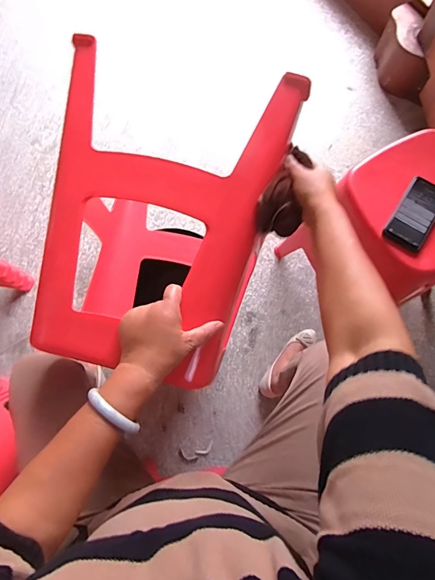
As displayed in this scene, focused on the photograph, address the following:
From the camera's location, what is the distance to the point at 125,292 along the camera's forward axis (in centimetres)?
83.1

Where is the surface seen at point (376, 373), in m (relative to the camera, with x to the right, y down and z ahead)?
(0.134, 0.071, 0.308)

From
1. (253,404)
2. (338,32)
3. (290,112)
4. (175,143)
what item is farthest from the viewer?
(338,32)

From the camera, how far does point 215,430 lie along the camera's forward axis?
105.1 cm

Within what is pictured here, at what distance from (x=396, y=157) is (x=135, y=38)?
1285 millimetres

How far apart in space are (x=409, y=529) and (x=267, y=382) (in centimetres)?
83.5

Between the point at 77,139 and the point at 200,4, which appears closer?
the point at 77,139

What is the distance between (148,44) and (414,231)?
138.7 cm

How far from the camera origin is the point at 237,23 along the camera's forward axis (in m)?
1.55

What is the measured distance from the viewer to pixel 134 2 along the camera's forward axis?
5.063ft

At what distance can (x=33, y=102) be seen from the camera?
1.38 m

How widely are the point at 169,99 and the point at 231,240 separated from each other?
3.863 ft

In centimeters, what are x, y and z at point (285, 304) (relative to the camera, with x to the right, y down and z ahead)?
(21.7, 4.6, 116.6)

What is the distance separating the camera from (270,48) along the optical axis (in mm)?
1510

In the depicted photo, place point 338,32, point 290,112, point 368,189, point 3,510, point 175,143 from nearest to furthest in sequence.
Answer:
point 3,510, point 290,112, point 368,189, point 175,143, point 338,32

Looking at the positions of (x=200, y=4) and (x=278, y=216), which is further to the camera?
(x=200, y=4)

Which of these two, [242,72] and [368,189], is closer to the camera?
[368,189]

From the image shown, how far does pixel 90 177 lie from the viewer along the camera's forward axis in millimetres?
528

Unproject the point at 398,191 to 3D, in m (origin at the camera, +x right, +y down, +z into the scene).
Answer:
(0.377, -0.206, 0.764)

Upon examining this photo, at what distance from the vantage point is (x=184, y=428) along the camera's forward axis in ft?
3.45

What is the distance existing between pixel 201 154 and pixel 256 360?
2.486 feet

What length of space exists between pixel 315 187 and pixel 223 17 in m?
1.47

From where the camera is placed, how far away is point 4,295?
1178 millimetres
